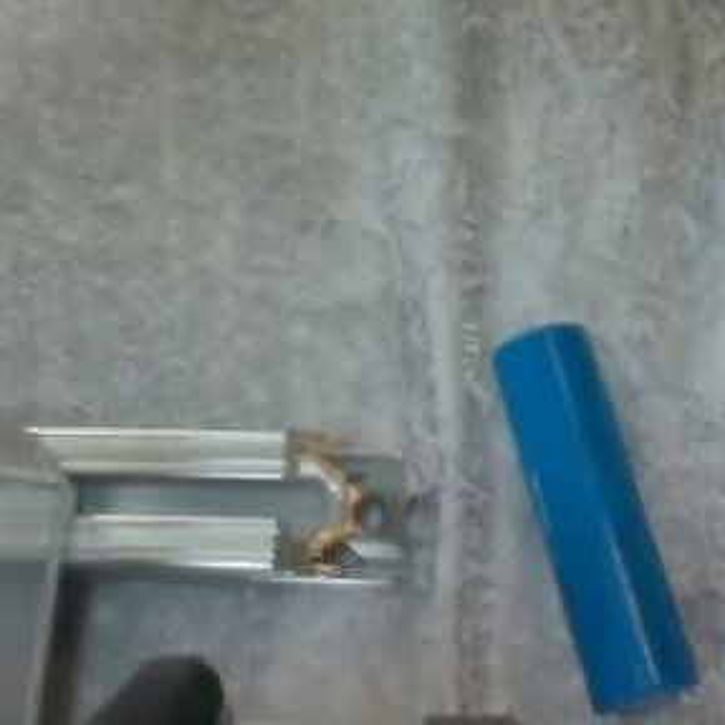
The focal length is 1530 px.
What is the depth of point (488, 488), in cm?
27.4
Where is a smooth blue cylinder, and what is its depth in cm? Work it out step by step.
Pixel: (635, 653)
Edges: (539, 328), (649, 701)
Apparent size = sqrt((649 - 539)^2 + (701 - 328)^2) = 389 px
Actual size: about 6.5 cm
Distance from the camera = focal length * actual size / apparent size = 1530 * 6.5 / 389 = 25.6 cm
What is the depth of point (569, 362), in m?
0.265
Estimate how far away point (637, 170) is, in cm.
28.7
